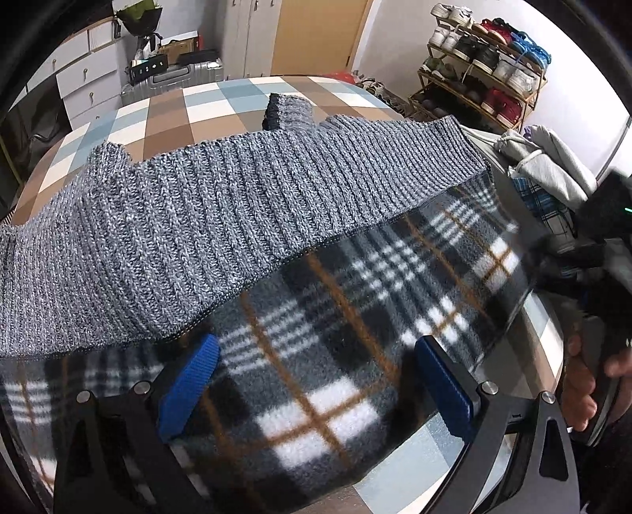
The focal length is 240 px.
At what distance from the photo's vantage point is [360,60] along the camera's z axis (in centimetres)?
160.3

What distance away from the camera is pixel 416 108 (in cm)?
126.6

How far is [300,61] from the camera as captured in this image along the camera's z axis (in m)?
1.440

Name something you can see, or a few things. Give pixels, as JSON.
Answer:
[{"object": "checked bed", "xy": [178, 115]}, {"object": "shoe rack", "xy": [486, 67]}, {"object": "suitcase", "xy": [170, 79]}, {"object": "grey knit sweater", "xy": [221, 210]}]

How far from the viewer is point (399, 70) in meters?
1.363

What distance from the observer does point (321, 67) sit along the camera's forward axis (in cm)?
156.1

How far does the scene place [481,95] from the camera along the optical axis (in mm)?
814

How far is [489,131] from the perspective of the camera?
932 millimetres

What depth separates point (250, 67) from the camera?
914mm
